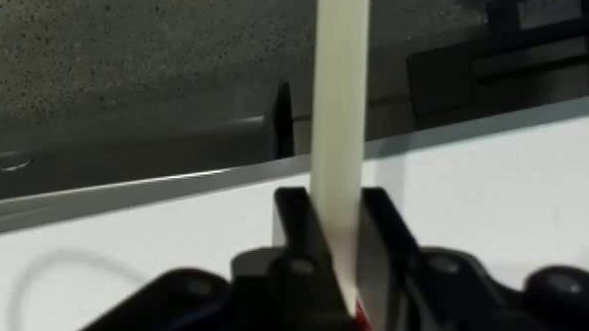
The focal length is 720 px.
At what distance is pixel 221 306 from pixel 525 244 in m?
0.22

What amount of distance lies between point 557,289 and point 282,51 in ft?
3.38

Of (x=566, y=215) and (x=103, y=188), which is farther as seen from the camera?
(x=103, y=188)

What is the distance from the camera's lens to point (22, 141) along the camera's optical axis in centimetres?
116.1

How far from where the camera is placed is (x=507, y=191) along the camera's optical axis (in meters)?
0.30

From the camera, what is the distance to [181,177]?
0.33 meters

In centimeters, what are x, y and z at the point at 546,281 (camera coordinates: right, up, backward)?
(4.2, -1.9, -12.9)

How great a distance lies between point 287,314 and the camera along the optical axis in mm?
112

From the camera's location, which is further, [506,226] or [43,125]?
[43,125]

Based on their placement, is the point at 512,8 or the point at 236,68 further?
the point at 236,68

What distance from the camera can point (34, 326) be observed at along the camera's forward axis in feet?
1.02

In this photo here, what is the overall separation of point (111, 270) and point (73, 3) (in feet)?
2.97

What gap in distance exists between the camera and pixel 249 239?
12.11 inches

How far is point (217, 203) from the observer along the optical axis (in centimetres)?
30.4

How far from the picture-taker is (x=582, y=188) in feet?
1.00

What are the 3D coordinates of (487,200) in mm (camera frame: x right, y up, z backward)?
(77, -14, -306)

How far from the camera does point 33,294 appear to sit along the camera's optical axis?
30.9 cm

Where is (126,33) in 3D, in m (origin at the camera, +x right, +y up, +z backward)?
(-0.267, 0.211, -1.126)

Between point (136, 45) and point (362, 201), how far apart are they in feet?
3.35

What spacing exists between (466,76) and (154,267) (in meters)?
0.21

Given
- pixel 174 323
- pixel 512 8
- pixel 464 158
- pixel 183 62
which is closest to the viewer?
pixel 174 323

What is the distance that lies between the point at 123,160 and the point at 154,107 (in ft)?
2.61

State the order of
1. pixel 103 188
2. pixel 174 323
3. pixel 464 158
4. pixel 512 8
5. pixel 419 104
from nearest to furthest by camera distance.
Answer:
pixel 174 323, pixel 464 158, pixel 103 188, pixel 419 104, pixel 512 8
